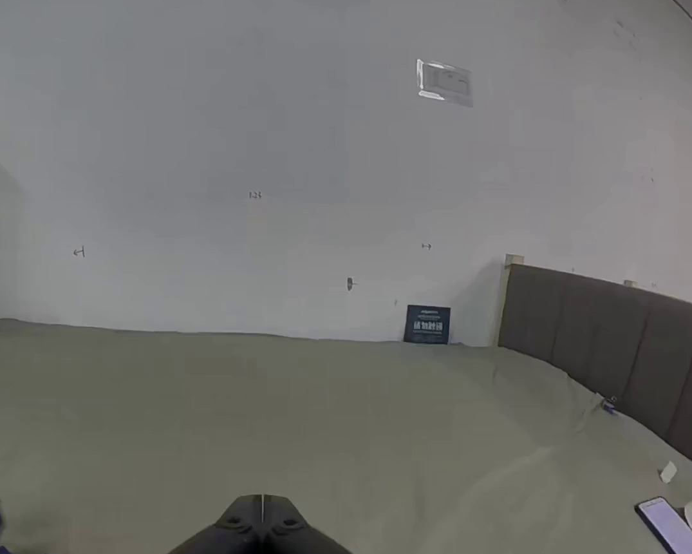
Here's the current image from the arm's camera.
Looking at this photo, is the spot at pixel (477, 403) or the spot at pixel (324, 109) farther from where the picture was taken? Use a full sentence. Out of the spot at pixel (477, 403) and the spot at pixel (324, 109), the one further from the camera is the spot at pixel (324, 109).
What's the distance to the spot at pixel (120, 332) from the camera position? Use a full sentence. From where the picture was taken, the spot at pixel (120, 332) is about 40.7 in away.
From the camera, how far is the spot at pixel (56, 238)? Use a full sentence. The depth of the spot at pixel (56, 238) is 41.7 in.
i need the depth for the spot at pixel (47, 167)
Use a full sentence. The distance between the camera and the spot at pixel (47, 167) comes out to 40.3 in.
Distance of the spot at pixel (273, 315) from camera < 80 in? yes
